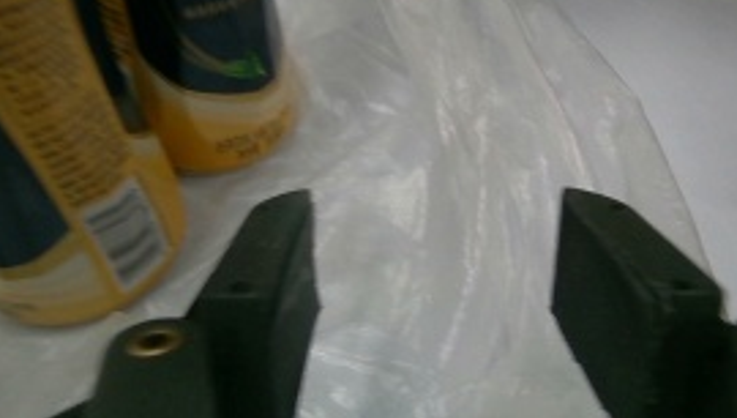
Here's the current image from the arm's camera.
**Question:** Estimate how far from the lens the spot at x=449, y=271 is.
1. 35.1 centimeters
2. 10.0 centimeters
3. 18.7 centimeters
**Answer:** 3

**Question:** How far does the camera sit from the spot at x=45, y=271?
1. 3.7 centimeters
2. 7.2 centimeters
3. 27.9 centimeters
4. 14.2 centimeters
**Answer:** 4

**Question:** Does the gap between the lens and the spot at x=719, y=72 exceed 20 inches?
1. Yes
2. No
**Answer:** 2

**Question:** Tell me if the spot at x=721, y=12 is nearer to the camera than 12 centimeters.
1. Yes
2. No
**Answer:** 2

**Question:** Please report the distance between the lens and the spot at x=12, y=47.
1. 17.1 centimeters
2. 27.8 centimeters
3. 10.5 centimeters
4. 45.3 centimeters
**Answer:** 3

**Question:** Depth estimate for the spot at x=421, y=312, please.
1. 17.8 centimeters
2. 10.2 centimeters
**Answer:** 1

